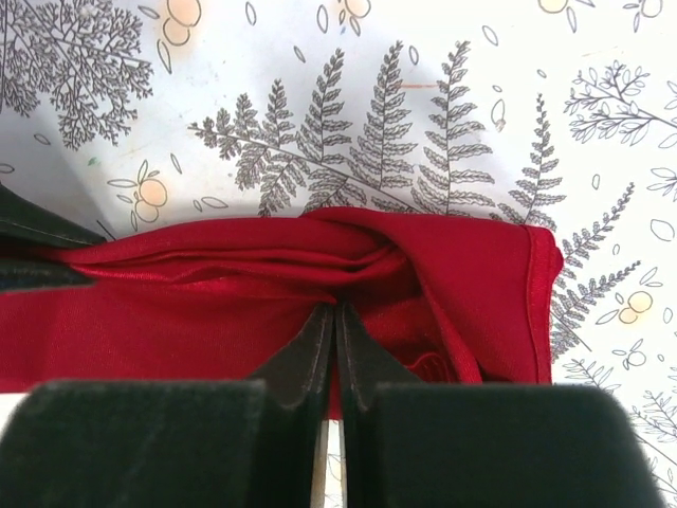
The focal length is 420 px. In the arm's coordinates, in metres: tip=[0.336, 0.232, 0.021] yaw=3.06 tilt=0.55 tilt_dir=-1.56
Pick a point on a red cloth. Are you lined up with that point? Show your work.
Red cloth: at (198, 301)
Going straight down, the gripper lands at: (336, 303)
Offset right in the picture ≈ -0.047 m
Offset up in the picture ≈ 0.006 m
Picture right, in the arm's axes = (cos(yaw), sin(yaw)) = (cos(3.06), sin(3.06)) = (-0.997, 0.082)
Picture up, in the arm's axes = (-sin(yaw), cos(yaw)) = (-0.082, -0.997)
Move = offset right × picture right + offset up × picture up = -0.047 × (-0.997, 0.082) + 0.006 × (-0.082, -0.997) = (0.046, -0.010) m
New position = tip + move = (0.336, 0.232) + (0.046, -0.010) = (0.382, 0.222) m
Distance to move = √(0.046² + (-0.010)²) = 0.047 m
Lined up (within 0.02 m)? 0.047 ≥ 0.02, so no
